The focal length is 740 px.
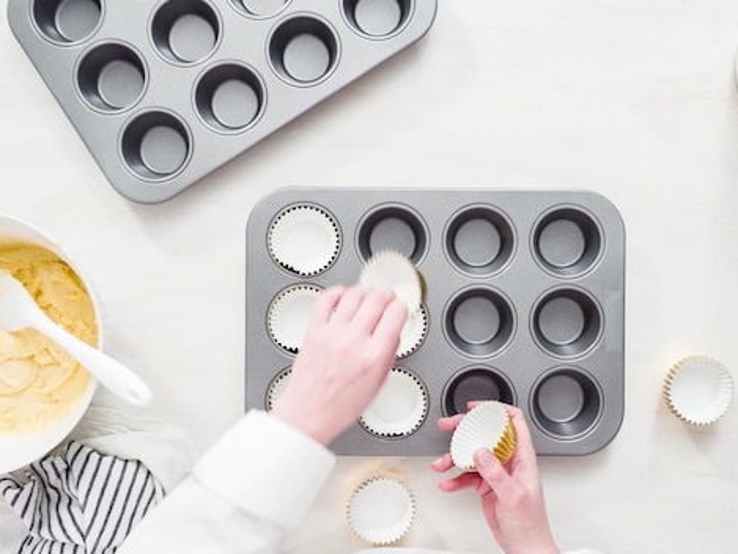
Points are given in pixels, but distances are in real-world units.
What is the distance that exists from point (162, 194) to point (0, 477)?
0.34 m

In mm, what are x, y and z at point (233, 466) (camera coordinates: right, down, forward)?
(-104, 146, 577)

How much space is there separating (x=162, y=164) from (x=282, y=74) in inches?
6.7

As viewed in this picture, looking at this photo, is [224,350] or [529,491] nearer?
[529,491]

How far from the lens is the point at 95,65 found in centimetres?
84

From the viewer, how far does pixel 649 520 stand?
822 mm

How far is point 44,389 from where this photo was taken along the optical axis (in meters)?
0.75

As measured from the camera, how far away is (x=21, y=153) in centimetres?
85

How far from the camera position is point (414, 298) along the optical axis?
0.75 m

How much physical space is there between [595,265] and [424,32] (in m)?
0.31

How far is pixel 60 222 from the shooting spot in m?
0.85

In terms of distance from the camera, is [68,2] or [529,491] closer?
[529,491]

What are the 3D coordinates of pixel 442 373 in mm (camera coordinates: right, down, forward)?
(79, 103, 783)

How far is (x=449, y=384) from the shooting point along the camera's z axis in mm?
785

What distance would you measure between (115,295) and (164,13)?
0.32 metres

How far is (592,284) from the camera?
0.78 meters

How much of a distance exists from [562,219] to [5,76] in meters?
0.64

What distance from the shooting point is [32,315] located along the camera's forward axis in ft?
2.35

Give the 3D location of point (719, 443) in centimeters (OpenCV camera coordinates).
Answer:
(40, 19, 82)

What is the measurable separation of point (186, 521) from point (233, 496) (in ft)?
0.14
